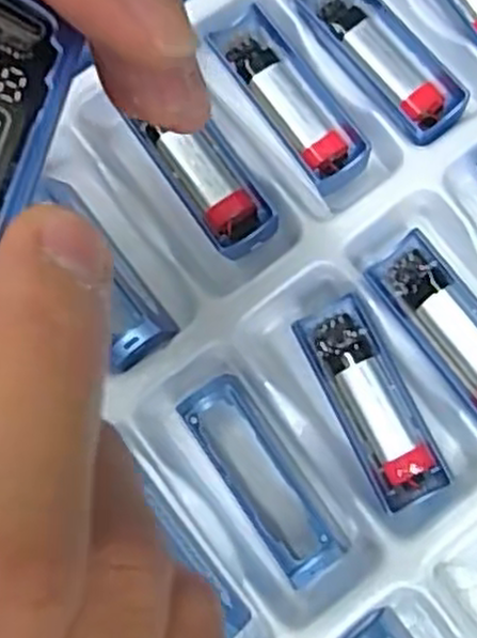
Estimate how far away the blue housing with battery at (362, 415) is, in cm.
29.3
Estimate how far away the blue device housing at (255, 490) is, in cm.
29.1
